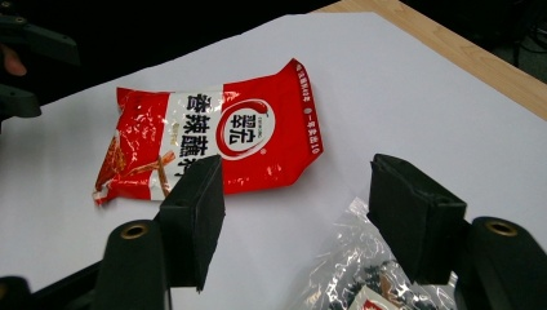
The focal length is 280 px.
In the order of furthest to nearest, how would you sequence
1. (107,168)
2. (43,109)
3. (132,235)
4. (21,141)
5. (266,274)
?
(43,109) → (21,141) → (107,168) → (266,274) → (132,235)

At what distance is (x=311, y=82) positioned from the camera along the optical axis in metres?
0.331

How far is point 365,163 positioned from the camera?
26.1cm

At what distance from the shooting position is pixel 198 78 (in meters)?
0.355

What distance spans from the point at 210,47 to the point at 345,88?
0.199 meters

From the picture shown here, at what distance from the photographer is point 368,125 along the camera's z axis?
0.286m

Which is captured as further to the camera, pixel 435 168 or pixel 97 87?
pixel 97 87

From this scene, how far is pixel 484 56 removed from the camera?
35.5cm

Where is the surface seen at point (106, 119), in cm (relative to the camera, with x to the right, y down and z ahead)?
(-19.5, -4.2, 32.6)

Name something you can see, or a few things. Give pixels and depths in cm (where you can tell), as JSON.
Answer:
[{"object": "red packet", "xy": [213, 138], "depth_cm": 28.7}, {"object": "clear bag", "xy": [361, 278]}]

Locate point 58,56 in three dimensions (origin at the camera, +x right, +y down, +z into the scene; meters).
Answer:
(-0.197, -0.091, 0.256)

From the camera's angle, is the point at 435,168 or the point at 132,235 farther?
the point at 435,168

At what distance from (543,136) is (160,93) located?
15.29 inches

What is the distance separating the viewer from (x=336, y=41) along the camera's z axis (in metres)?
0.372

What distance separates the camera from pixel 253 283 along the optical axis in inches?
8.25

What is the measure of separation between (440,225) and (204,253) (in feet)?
0.198

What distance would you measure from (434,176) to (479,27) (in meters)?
1.434

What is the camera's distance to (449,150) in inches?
10.24
